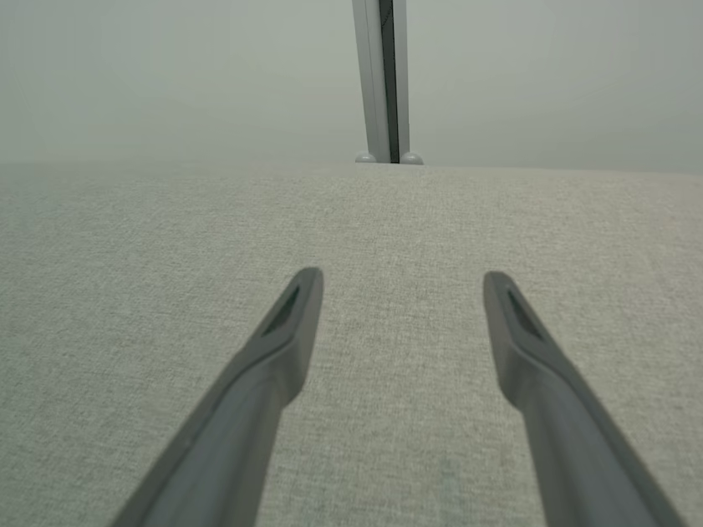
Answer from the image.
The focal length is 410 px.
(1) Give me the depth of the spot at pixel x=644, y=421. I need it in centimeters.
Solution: 15.0 centimeters
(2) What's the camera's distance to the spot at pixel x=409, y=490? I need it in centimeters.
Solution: 14.6 centimeters
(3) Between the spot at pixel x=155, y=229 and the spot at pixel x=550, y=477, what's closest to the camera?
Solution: the spot at pixel x=550, y=477
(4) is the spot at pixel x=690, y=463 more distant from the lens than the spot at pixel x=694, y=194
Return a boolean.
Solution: false
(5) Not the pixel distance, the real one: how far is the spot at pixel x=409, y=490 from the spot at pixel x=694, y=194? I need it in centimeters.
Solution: 31.5 centimeters
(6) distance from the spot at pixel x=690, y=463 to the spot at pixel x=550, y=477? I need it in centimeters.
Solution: 12.6 centimeters
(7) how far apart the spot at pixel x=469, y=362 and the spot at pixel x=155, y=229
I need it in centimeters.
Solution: 24.7 centimeters
